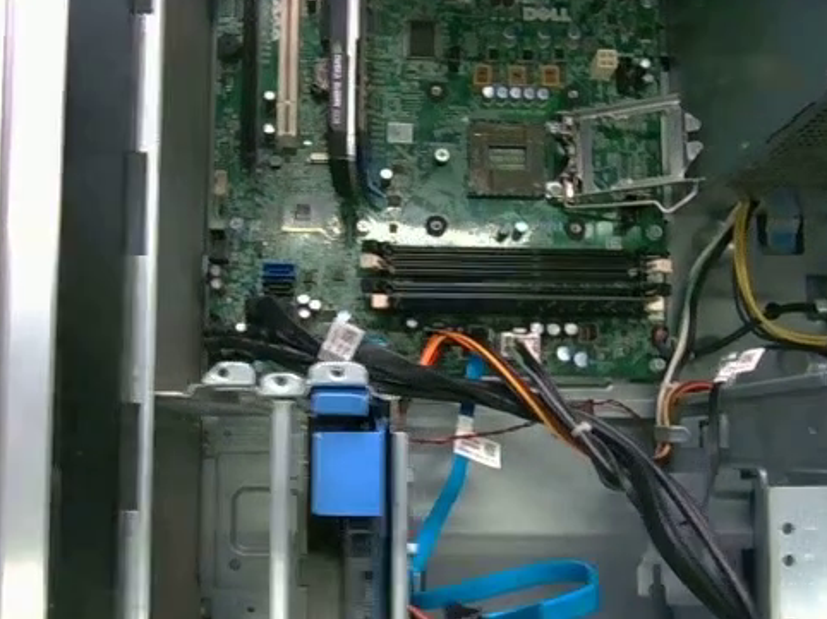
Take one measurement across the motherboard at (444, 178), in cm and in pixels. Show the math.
Physical size ≈ 23.4 cm
Endpoints: (211, 176), (664, 181)
Apparent size = √((664 − 211)² + (181 − 176)²) = 453 px
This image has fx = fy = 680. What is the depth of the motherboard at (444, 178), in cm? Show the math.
Depth = focal length × physical size ÷ apparent size = 680 × 23.4 ÷ 453 = 35.1 cm
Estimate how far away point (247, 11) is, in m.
0.36
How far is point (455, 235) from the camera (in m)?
0.36
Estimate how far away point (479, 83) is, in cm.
36.1
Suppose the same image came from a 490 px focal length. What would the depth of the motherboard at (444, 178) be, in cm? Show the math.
Depth = focal length × physical size ÷ apparent size = 490 × 23.4 ÷ 453 = 25.3 cm
